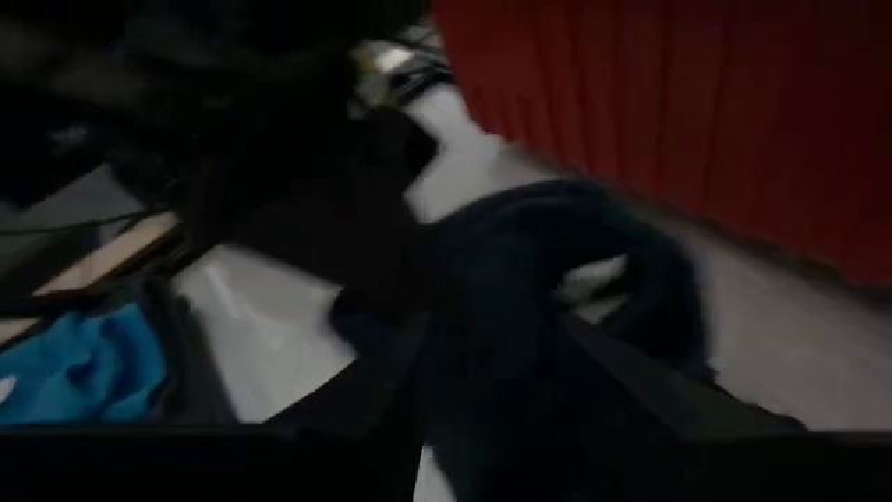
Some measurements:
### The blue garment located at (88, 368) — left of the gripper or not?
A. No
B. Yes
B.

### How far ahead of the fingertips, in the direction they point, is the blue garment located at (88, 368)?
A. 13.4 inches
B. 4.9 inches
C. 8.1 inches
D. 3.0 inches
C.

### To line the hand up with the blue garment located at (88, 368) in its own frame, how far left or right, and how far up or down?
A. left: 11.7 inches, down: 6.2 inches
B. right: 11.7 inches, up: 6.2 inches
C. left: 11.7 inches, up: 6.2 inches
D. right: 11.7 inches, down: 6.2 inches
A.

